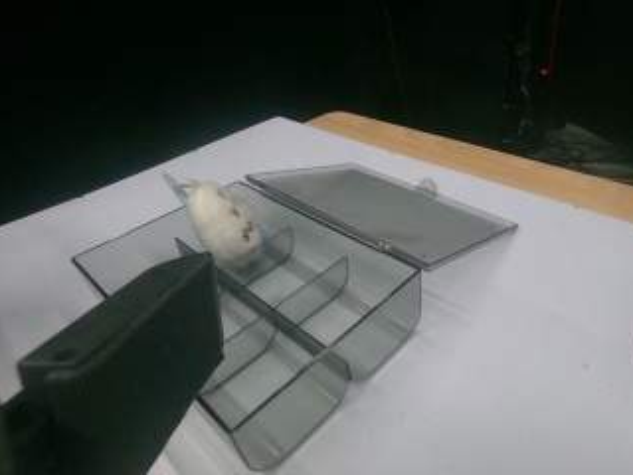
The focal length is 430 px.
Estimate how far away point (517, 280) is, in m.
0.295
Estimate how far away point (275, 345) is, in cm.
25.4
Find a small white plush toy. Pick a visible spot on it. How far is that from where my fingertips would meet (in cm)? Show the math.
Where the fingertips would meet: at (417, 270), depth ≈ 11.2 cm
Small white plush toy: at (218, 212), depth ≈ 28.7 cm
Ahead = object depth - fingertip depth = 28.7 - 11.2 = 17.5 cm
Right of the fingertips ≈ -11.9 cm
Down from the fingertips ≈ -2.6 cm
Distance = √(ahead² + right² + down²) = √(17.5² + (-11.9)² + (-2.6)²) = 21.3 cm
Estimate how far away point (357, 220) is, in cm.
30.3
